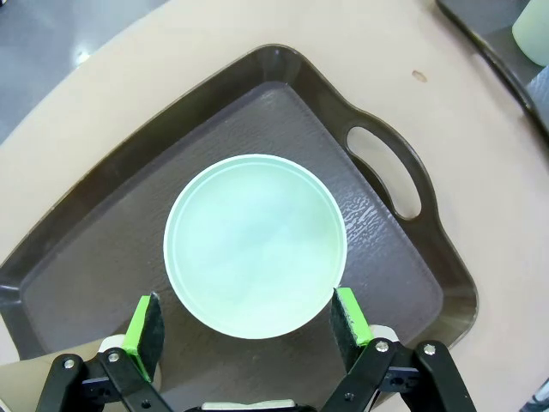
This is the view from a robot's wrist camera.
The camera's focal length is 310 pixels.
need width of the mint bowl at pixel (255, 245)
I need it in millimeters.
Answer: 113 mm
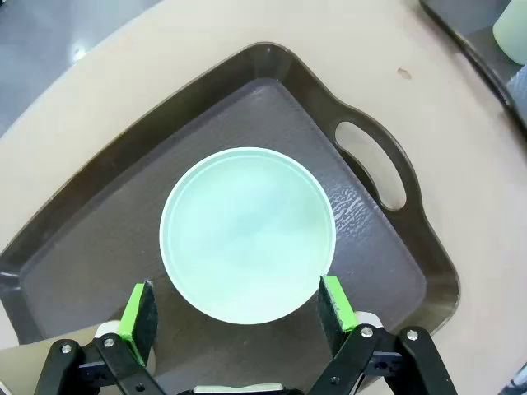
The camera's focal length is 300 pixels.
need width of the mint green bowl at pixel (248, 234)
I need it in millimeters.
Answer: 113 mm
